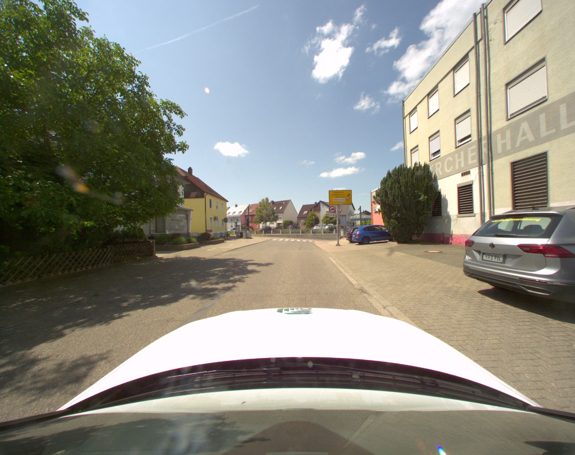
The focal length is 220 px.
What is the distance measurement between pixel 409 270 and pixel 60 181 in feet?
40.2

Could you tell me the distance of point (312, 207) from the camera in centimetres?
7305

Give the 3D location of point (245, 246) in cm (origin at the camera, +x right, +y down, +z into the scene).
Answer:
(-437, 192, 2046)

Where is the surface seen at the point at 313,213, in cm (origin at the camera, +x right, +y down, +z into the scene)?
(669, -369, 6450)

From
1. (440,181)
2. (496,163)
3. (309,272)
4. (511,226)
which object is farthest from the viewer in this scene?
(440,181)

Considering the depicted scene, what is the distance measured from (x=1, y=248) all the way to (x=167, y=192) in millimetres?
5437

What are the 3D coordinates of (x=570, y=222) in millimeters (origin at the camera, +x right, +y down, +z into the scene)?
(4141, -60, 3197)

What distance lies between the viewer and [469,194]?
11.5 meters

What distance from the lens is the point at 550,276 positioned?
3108 millimetres

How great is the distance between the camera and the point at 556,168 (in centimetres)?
758

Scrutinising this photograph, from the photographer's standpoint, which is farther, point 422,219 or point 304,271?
point 422,219

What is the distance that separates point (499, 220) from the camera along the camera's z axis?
4.05 m

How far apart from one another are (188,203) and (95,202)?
27.1m

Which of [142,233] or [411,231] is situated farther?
[411,231]

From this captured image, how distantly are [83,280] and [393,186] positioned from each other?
1566 cm

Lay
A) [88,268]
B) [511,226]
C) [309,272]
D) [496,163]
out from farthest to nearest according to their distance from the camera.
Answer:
[496,163], [88,268], [309,272], [511,226]

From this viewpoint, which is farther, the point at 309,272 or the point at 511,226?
the point at 309,272

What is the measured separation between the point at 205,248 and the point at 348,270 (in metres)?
14.2

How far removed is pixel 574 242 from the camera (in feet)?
10.1

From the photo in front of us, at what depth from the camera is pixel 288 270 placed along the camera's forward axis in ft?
24.6

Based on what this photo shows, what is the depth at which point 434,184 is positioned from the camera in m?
14.3

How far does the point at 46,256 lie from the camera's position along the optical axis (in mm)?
7330

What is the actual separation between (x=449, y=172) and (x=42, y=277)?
19.3 meters
